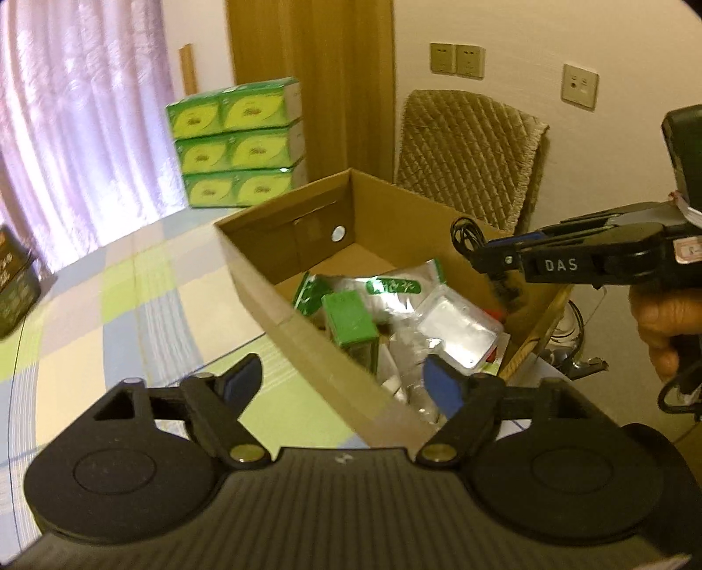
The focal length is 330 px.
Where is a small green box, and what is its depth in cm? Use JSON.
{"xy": [351, 315], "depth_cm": 24.8}
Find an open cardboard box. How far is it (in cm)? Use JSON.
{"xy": [280, 308], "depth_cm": 26.7}
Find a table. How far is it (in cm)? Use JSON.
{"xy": [132, 298], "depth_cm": 45.1}
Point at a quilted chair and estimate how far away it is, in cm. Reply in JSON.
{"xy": [464, 153], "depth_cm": 74.1}
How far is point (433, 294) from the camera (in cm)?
35.0
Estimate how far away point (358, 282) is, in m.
0.37
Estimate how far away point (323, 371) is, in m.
0.26
